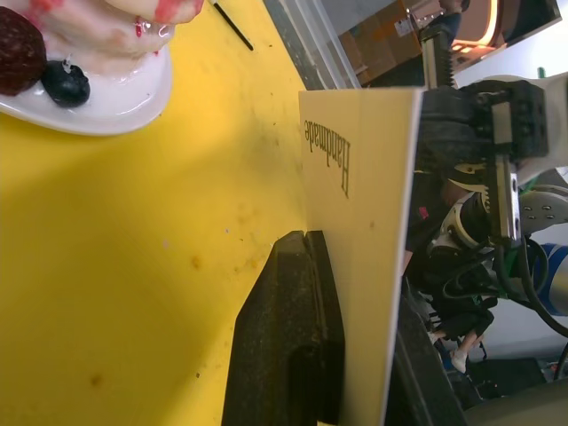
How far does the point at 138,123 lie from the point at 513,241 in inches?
6.93

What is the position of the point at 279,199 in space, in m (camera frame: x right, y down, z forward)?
(-0.005, -0.009, 0.241)

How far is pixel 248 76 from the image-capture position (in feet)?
0.900

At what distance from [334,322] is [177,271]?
94 mm

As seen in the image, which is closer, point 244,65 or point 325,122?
point 325,122

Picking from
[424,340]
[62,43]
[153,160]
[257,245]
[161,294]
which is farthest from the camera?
[257,245]

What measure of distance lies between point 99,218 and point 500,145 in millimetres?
172

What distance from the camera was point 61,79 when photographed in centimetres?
10.3

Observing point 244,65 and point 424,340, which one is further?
point 244,65

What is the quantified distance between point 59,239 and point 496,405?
0.300 meters

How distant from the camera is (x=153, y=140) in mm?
154

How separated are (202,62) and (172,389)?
0.184 metres

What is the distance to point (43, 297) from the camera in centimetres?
9.3

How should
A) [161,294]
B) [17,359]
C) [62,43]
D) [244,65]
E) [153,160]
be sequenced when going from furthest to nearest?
[244,65]
[153,160]
[161,294]
[62,43]
[17,359]

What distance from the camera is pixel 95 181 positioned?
0.121 m

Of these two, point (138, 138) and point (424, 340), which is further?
point (138, 138)

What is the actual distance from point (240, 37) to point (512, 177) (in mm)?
230

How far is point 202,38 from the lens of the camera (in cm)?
22.8

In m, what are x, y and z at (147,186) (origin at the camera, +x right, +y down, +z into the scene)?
(-0.056, -0.010, 0.141)

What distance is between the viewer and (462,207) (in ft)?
1.036

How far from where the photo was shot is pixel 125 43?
117mm

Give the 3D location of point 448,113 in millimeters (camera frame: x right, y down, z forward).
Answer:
(68, -42, 146)

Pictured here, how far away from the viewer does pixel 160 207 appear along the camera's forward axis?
143 mm
